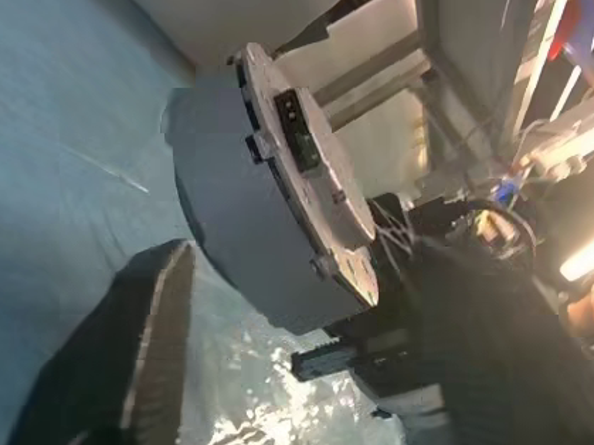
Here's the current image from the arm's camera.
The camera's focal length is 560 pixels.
Find the real distance, not the image one, between the spot at (257,94) and the spot at (37,342).
=> Around 5 inches
Which sits further from the lens, the spot at (485,89) or the spot at (257,94)?
=> The spot at (485,89)
how much farther is the spot at (146,43) compared to the spot at (10,115)
=> Around 17 inches
Let me know the depth of the spot at (404,393).
=> Around 10 inches
Distance of the spot at (308,129) from camera < 2.4 inches? Write 1 for yes and 0 for no.
=> 0
Give the depth of the spot at (37,342) relative to the camera.
=> Around 8 inches
how far between the spot at (146,43) and the spot at (308,129)
=> Around 24 inches
Calculate the distance from the spot at (485,89) to the spot at (404,393).
=> Around 34 inches
